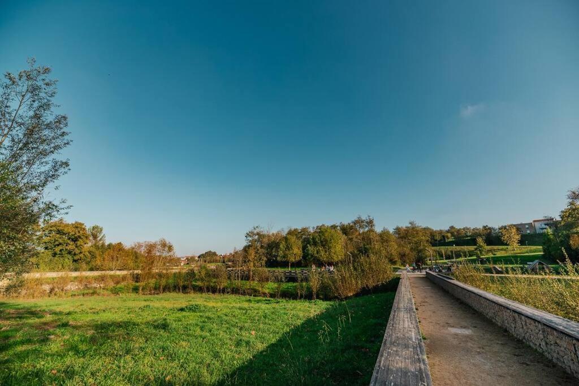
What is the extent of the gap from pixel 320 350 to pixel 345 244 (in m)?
43.3

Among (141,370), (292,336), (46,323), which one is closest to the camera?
(141,370)

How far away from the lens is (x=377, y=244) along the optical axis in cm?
2859

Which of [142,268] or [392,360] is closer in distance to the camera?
[392,360]

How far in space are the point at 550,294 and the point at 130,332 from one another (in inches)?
507

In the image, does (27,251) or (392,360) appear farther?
(27,251)

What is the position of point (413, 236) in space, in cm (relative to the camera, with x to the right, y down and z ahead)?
(2479, 873, 4766)

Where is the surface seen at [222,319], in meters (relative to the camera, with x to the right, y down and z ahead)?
(-2.98, 5.61, 10.57)

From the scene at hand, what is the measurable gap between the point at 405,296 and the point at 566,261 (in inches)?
186

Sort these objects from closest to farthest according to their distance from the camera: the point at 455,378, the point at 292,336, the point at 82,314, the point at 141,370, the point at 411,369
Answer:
the point at 411,369, the point at 455,378, the point at 141,370, the point at 292,336, the point at 82,314

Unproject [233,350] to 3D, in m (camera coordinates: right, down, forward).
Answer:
(-1.50, 4.23, 6.40)

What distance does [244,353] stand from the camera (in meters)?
6.13

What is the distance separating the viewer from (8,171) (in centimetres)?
766

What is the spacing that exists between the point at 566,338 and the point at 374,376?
3335mm

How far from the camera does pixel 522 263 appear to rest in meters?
32.4

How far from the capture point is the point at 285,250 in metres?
46.8

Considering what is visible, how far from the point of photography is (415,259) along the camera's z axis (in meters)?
43.9

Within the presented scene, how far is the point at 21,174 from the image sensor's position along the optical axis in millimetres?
9109

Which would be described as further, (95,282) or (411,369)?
(95,282)

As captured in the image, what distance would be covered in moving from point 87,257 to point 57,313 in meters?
45.2

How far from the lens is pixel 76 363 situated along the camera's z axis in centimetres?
520

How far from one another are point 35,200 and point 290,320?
1138 centimetres

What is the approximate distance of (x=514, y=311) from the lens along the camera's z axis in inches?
201
